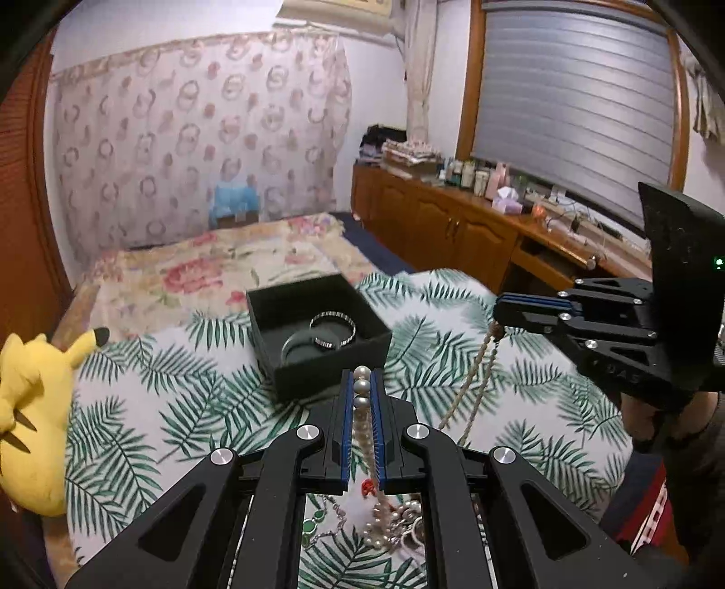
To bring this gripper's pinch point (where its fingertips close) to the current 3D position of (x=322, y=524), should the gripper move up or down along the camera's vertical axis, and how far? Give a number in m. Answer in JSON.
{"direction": "down", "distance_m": 0.140}

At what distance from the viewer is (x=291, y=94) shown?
1526 mm

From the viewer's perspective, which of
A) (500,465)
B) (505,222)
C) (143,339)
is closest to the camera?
(500,465)

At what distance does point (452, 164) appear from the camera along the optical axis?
1695 millimetres

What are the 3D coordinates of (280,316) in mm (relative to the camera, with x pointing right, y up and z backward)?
(-106, -11, -349)

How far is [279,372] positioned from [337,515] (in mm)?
136

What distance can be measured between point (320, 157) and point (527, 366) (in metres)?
2.087

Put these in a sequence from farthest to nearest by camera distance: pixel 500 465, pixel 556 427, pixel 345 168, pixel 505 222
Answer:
pixel 345 168 > pixel 505 222 > pixel 556 427 > pixel 500 465

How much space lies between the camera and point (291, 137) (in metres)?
1.730

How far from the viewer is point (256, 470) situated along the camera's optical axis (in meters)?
0.067

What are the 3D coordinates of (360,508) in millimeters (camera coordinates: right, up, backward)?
(-2, -167, -190)

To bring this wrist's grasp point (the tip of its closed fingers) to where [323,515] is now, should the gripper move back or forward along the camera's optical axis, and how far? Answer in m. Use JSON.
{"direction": "forward", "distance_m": 0.049}

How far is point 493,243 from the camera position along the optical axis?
1265 mm

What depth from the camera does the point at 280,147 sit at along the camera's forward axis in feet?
5.720

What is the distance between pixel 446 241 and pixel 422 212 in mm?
260

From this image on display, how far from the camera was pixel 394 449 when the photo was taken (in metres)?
0.076

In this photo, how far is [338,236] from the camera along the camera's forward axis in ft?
4.424

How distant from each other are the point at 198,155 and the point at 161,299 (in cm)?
127.9

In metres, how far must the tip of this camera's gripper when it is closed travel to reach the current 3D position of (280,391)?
0.152

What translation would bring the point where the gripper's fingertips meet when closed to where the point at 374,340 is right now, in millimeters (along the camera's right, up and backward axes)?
(12, 2, -145)

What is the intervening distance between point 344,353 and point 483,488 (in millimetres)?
209

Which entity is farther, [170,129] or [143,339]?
[170,129]

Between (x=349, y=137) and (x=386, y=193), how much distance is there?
635mm

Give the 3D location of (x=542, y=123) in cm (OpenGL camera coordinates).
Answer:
(109.1, 112.4, -114.5)

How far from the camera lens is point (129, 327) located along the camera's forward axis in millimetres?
659

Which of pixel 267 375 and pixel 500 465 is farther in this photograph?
pixel 267 375
